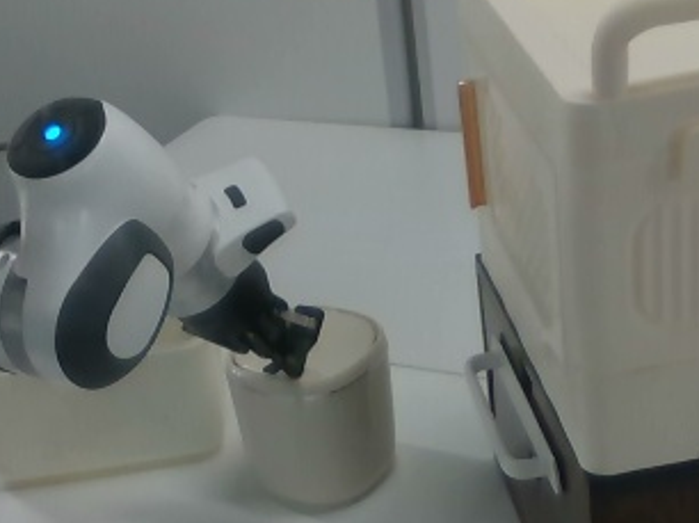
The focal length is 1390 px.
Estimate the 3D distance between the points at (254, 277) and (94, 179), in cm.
19.7
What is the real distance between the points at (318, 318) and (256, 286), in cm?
6.3
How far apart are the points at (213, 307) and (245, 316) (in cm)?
3.1
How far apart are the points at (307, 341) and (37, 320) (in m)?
0.26
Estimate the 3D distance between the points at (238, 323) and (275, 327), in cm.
4.2
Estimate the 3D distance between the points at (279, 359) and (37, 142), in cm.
32.2
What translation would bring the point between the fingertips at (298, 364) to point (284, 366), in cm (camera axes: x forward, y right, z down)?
-2.1, -1.0, 0.3
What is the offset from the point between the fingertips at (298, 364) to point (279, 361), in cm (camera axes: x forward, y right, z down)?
-3.1, -1.4, 0.0
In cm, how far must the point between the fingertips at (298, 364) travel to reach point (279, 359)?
4.3
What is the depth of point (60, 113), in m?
0.88
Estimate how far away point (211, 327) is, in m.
1.03
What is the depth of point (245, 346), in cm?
110.8
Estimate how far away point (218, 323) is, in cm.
102.5
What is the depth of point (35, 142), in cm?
86.8
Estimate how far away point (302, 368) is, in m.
1.16
